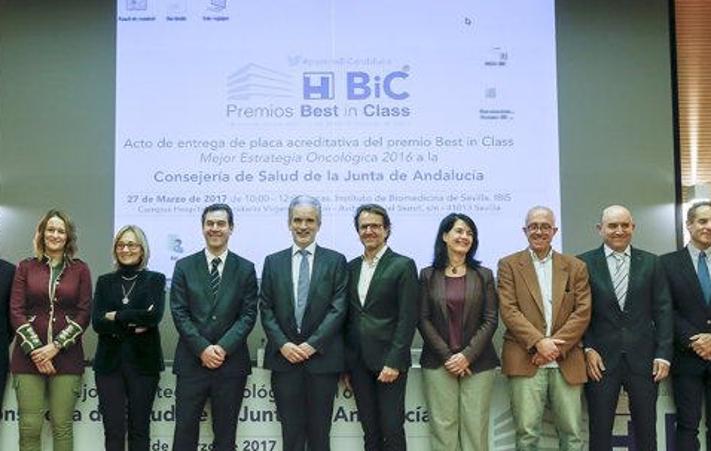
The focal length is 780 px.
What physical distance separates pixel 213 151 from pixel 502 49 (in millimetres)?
2136

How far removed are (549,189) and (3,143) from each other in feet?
12.6

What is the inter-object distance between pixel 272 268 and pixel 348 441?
0.93m

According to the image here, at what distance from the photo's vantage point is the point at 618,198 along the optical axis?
556 centimetres

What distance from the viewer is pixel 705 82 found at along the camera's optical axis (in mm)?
5832

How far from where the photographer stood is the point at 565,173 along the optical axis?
5.54 meters

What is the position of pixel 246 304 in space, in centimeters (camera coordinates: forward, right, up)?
(381, -54, -39)

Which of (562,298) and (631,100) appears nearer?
(562,298)

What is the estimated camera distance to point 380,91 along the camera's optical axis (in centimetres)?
549

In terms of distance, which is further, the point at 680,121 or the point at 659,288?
the point at 680,121

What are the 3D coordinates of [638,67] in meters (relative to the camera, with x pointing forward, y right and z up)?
(5.68, 2.01, 1.11)

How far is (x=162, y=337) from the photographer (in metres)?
5.38

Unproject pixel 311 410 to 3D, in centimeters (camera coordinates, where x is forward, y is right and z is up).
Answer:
(368, -21, -88)

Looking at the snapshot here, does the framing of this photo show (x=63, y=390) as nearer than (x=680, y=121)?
Yes

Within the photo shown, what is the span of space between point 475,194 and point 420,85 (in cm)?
85

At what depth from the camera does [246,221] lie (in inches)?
211

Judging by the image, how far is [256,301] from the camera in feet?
12.6

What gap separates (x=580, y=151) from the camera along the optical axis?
219 inches

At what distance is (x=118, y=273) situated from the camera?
3818mm

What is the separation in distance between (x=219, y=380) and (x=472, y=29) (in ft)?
10.5

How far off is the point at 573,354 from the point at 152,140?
10.5 ft
